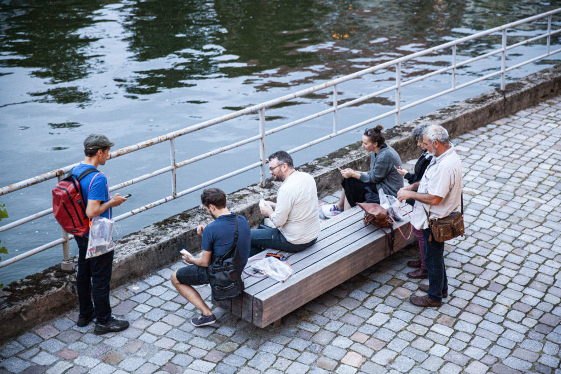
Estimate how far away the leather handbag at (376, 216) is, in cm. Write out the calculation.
Edge pixels: (357, 203), (392, 225)
True size ≈ 44.5 cm
Size in the image = √((392 - 357)² + (225 - 203)²) = 41 px
Focal length ≈ 600 px
Depth = focal length × true size / size in the image = 600 × 44.5 / 41 = 651.2 cm
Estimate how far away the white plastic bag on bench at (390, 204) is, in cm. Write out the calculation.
Edge pixels: (378, 191), (402, 218)
True size ≈ 41.1 cm
Size in the image = √((402 - 378)² + (218 - 191)²) = 36 px
Depth = focal length × true size / size in the image = 600 × 41.1 / 36 = 685.0 cm
